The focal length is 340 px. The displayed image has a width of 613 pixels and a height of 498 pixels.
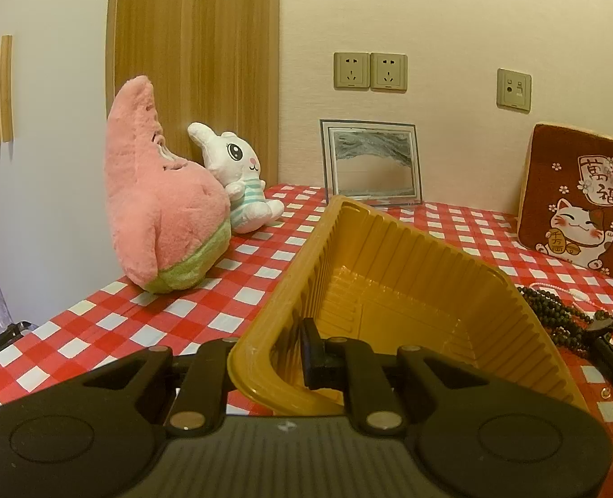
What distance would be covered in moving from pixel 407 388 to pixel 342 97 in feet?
2.511

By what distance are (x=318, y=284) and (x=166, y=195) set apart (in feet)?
0.619

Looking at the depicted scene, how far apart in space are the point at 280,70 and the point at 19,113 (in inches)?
24.14

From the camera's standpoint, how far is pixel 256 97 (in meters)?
0.670

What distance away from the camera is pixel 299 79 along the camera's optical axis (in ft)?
2.456

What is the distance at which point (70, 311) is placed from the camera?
302 millimetres

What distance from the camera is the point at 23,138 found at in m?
0.431

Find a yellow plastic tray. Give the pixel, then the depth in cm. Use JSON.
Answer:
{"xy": [390, 268], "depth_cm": 34.2}

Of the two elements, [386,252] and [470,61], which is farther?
[470,61]

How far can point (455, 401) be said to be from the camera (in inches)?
2.55

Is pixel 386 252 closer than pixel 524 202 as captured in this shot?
Yes

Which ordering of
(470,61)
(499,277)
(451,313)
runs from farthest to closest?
1. (470,61)
2. (451,313)
3. (499,277)

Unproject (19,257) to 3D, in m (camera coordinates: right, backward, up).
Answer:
(-0.694, -0.590, -0.025)

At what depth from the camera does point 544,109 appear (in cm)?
57.9

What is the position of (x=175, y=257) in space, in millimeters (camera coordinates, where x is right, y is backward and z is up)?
(-133, -322, -9)

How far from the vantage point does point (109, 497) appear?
35mm

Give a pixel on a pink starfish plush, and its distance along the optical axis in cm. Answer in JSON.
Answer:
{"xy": [156, 192], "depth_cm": 30.7}

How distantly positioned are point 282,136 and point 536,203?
61.1 centimetres

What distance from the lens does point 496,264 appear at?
1.499ft
